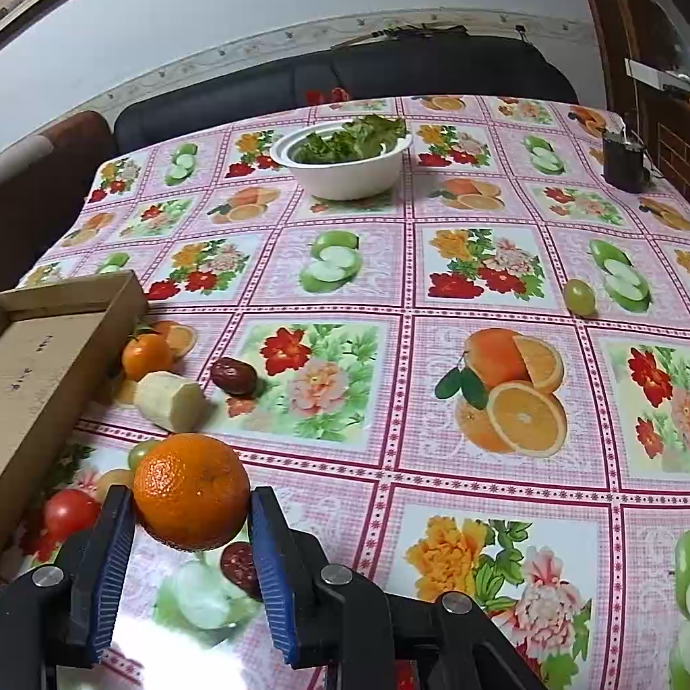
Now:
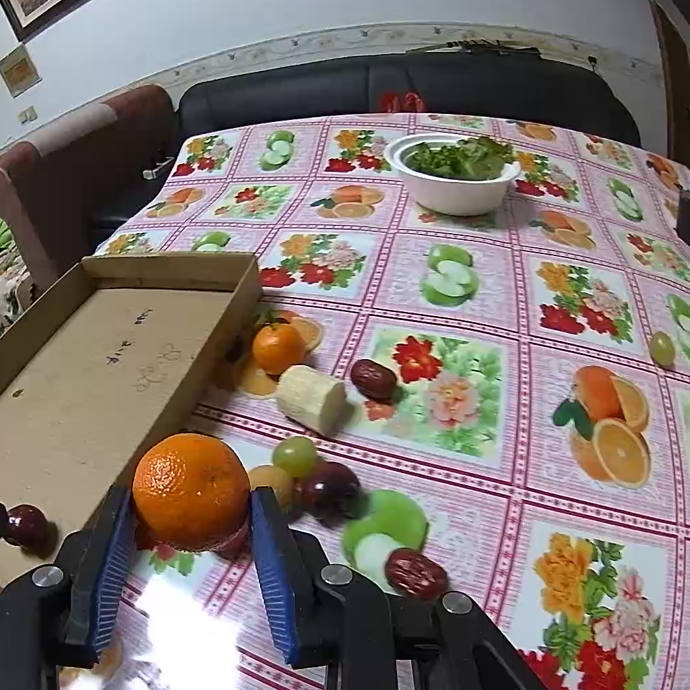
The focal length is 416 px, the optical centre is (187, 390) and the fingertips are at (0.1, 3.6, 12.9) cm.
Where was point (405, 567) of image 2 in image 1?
[236, 564]
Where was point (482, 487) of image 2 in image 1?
[344, 473]
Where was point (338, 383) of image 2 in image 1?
[191, 384]
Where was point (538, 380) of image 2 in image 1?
[421, 353]
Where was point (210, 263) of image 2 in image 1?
[95, 286]
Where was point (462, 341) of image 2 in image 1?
[336, 325]
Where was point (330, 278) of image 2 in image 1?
[212, 283]
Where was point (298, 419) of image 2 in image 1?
[160, 424]
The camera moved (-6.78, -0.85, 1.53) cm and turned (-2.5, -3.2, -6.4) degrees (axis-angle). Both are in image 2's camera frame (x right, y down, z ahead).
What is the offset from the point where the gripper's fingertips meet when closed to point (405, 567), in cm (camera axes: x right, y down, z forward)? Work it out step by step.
Match in image 1: (236, 564)
Lens distortion: too large to triangulate
Depth ≈ 14.2 cm
Right of the camera ≈ 8.9 cm
Down from the camera ≈ 7.3 cm
Offset = (right, down, depth) − fingertips = (8.9, 7.3, 14.2) − (0.1, 3.6, 12.9) = (8.8, 3.7, 1.3) cm
Is that point where the fingertips would close? no
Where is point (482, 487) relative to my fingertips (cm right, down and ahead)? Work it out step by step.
Match in image 1: (344, 473)
Lens distortion: too large to triangulate
Depth ≈ 16.6 cm
Right of the camera ≈ 14.7 cm
Down from the camera ≈ 4.9 cm
Offset = (right, down, depth) − fingertips = (14.7, 4.9, 16.6) − (0.1, 3.6, 12.9) = (14.6, 1.3, 3.7) cm
Is that point where the fingertips would close? no
